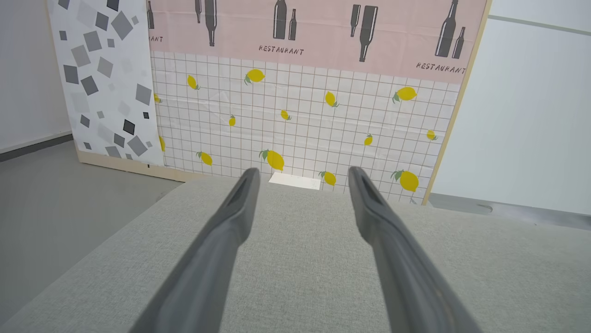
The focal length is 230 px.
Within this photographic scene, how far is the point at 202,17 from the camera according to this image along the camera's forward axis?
34.18 inches

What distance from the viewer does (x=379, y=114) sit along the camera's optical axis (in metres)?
0.896

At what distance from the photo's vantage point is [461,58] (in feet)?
2.581

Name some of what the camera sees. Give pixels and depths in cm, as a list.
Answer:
- plain white wall (530, 120): 94.5 cm
- backdrop board (300, 120): 95.3 cm

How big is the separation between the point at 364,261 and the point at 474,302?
13.5cm

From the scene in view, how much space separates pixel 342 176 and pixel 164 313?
989 millimetres

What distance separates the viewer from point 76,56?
3.305ft

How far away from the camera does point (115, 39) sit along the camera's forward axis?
0.949m

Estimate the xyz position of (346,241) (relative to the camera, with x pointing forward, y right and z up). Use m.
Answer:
(0.347, 0.079, -0.131)

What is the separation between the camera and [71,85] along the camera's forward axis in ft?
3.507

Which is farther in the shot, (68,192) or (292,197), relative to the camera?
(68,192)

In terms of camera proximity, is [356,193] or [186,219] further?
[186,219]

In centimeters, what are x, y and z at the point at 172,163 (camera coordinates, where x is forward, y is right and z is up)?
(113.3, -62.0, -3.2)

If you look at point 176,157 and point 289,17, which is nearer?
point 289,17

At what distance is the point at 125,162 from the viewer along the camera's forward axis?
3.882 feet

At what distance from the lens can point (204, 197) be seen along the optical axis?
45.8 cm

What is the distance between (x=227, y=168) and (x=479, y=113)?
1172mm

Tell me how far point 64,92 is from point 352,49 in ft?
4.523
